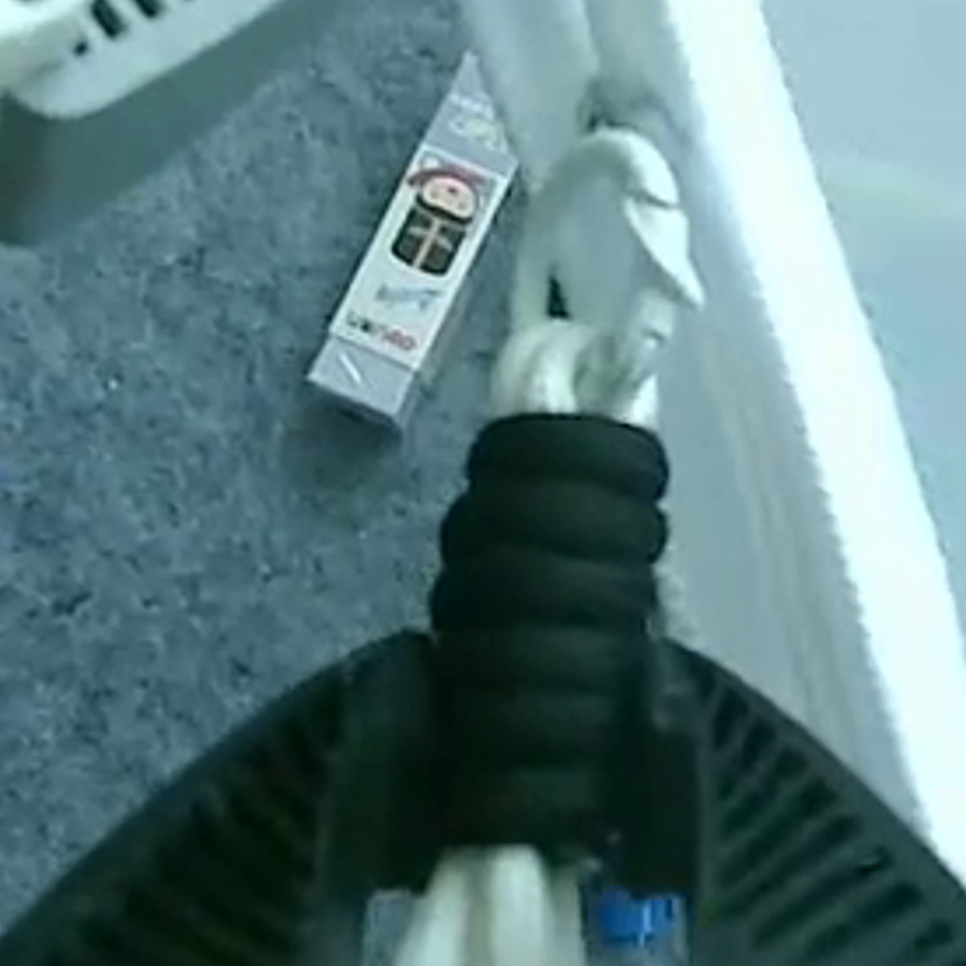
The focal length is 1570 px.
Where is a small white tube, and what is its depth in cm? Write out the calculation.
Position in the image: (418, 281)
Edge pixels: (383, 219), (474, 263)
Size in pixels = sqrt((474 - 383)^2 + (263 - 219)^2) = 101 px
Real size ≈ 1.6 cm
Distance = focal length * real size / size in pixels = 1570 * 1.6 / 101 = 24.9 cm
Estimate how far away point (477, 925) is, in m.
0.119
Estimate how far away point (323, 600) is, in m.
0.255
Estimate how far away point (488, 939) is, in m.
0.119
